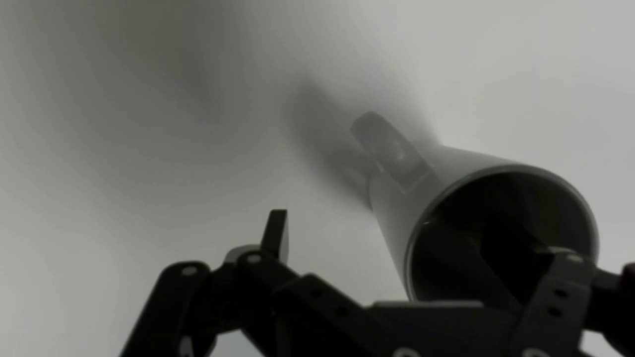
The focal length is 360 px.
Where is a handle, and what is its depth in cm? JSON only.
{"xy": [389, 148], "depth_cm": 26.1}
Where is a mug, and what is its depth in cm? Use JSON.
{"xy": [439, 185], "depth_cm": 15.8}
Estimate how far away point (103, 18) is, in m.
0.230
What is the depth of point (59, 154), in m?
0.251
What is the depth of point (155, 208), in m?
0.265
